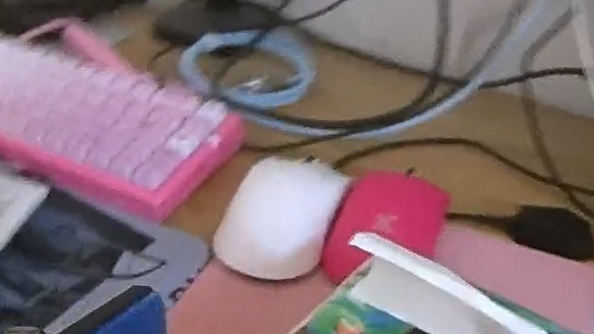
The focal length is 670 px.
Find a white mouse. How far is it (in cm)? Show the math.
Pixel: (282, 211)
Opposite edges: (232, 199), (327, 236)
Span in pixels = √((327 − 232)² + (236 − 199)²) = 102 px
Real span ≈ 5.7 cm
Distance = focal length × real span ÷ span in pixels = 670 × 5.7 ÷ 102 = 37.4 cm
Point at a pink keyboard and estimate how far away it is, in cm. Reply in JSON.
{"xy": [129, 142], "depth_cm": 41.6}
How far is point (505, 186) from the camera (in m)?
0.483
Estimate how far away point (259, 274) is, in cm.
35.2
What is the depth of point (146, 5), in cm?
67.8
